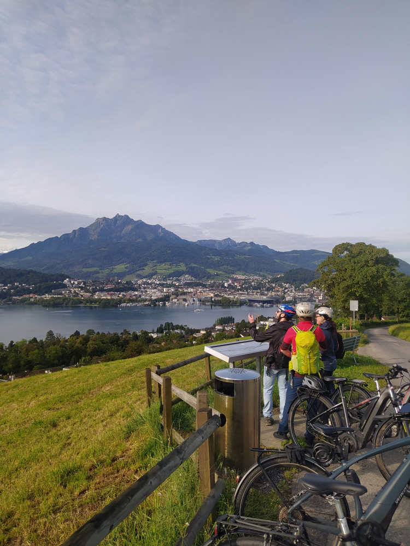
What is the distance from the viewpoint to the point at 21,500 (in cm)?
342

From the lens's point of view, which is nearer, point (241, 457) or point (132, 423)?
point (241, 457)

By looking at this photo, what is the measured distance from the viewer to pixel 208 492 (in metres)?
2.49

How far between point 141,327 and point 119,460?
67875 mm

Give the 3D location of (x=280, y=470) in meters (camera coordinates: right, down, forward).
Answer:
(0.57, 1.50, 2.27)

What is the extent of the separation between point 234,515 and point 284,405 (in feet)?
7.83

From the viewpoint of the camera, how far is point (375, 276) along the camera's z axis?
2525 centimetres

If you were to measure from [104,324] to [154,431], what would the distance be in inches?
2953

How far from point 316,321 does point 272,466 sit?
324 centimetres

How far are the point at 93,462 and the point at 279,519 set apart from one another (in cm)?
299

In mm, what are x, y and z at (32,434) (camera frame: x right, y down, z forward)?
(-3233, 3028, 5621)

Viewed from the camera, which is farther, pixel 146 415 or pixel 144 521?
pixel 146 415

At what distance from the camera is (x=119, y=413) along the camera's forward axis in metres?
6.13

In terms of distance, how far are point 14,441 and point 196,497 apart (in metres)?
4.48

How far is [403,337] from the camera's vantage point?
60.1ft

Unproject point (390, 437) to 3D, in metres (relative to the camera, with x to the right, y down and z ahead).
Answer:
(2.03, 1.81, 3.29)

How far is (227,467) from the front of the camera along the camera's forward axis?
10.9ft

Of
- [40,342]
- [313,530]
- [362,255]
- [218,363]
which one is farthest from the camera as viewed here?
[40,342]

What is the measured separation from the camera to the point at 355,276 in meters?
25.7

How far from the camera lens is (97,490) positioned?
3.47m

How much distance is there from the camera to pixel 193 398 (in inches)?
125

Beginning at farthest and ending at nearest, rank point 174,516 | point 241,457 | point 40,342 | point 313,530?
point 40,342
point 241,457
point 174,516
point 313,530

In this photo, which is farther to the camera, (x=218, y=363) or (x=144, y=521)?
(x=218, y=363)
